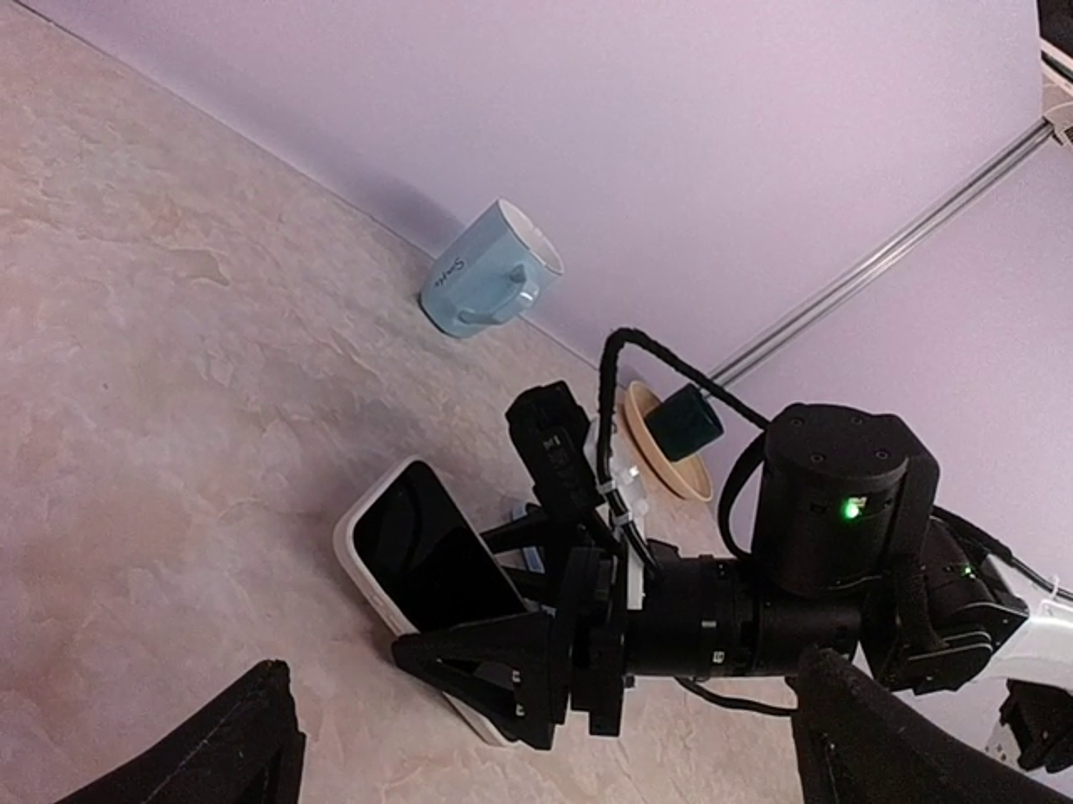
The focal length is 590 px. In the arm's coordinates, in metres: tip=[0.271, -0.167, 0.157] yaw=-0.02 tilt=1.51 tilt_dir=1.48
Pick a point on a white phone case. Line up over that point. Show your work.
White phone case: at (347, 556)
Going straight down, the gripper lands: below the picture
Gap right in the picture ≈ 0.009 m
Gap up in the picture ≈ 0.113 m
Picture right, in the arm's axes = (cos(yaw), sin(yaw)) = (cos(-0.02), sin(-0.02)) = (1.000, -0.020)
Picture up, in the arm's axes = (-sin(yaw), cos(yaw)) = (0.020, 1.000)
Move = gap right × picture right + gap up × picture up = 0.009 × (1.000, -0.020) + 0.113 × (0.020, 1.000) = (0.011, 0.113) m
New position = tip + move = (0.271, -0.167) + (0.011, 0.113) = (0.282, -0.054) m
Length of the move = √(0.011² + 0.113²) = 0.114 m
Lined up before moving (within 0.02 m)? 0.114 ≥ 0.02, so no
